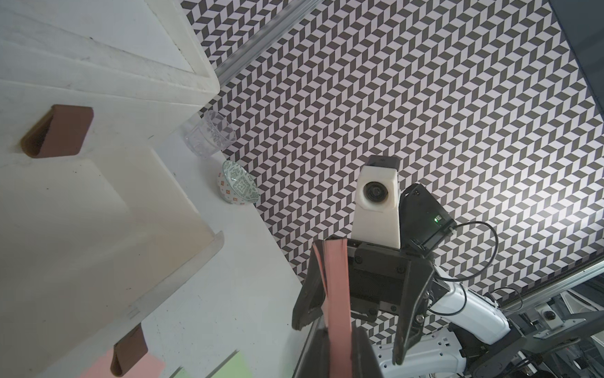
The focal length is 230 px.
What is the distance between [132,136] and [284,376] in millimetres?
482

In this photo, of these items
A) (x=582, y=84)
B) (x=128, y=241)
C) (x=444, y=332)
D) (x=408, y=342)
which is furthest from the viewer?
(x=582, y=84)

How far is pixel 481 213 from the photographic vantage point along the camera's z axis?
0.614 meters

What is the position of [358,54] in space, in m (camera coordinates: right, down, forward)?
(0.170, -0.364, 0.678)

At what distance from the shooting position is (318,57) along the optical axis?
0.714m

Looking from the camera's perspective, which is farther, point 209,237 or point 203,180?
point 203,180

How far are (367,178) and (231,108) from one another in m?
0.707

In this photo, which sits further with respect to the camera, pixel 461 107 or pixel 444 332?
pixel 461 107

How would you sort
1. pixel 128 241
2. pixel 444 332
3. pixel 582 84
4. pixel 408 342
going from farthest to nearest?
pixel 582 84
pixel 444 332
pixel 128 241
pixel 408 342

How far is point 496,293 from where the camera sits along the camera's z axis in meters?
0.624

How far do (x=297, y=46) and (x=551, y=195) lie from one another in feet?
2.722

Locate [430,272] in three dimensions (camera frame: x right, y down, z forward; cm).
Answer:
(11.1, 6.7, 18.3)

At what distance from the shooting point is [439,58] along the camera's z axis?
61.3cm

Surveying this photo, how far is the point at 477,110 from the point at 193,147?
76.3cm

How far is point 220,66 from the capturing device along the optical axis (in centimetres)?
75.6

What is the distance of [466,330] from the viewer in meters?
0.391

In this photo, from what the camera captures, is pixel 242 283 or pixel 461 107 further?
pixel 461 107

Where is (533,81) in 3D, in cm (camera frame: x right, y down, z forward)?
(61.1, -27.0, 55.0)

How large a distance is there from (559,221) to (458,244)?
27.6 centimetres

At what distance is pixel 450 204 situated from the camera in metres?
0.637

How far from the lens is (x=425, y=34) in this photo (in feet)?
2.024

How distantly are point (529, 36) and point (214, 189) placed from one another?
0.891 m

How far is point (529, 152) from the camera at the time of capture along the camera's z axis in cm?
56.6
